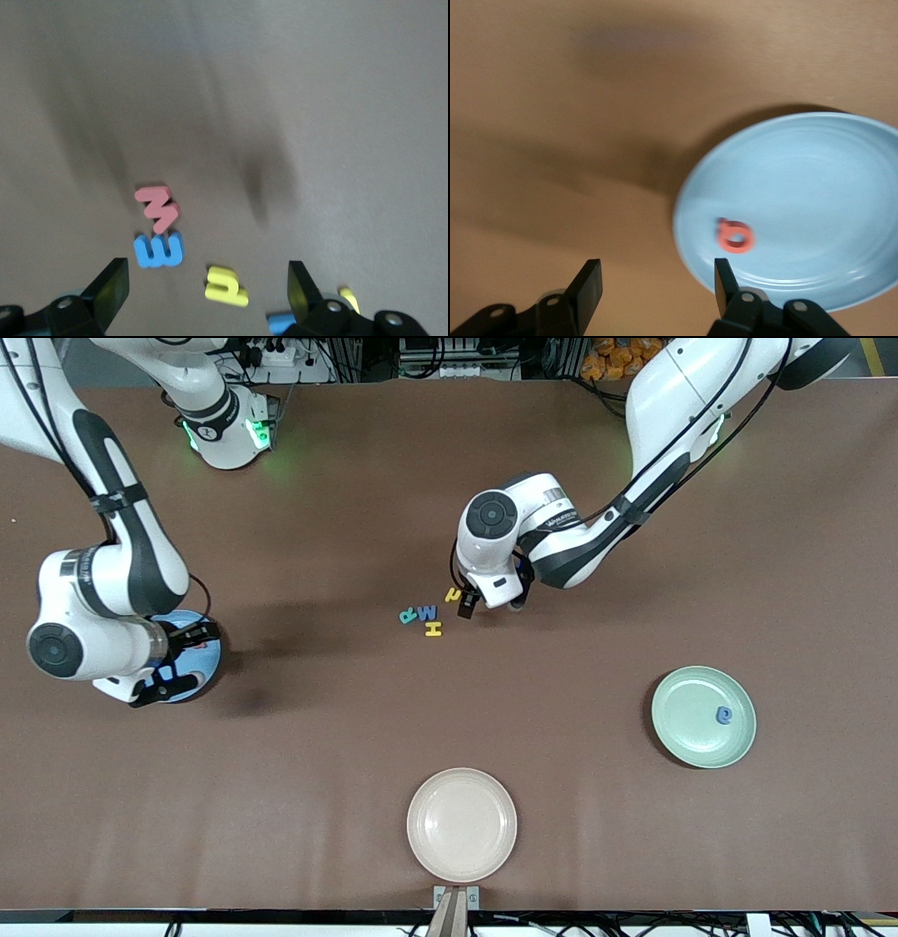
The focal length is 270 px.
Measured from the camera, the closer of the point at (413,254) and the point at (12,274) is the point at (413,254).
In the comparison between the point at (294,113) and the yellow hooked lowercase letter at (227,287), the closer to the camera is the point at (294,113).
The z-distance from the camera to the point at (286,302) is 20.9 cm.
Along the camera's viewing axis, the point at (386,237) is 18.8 cm out.
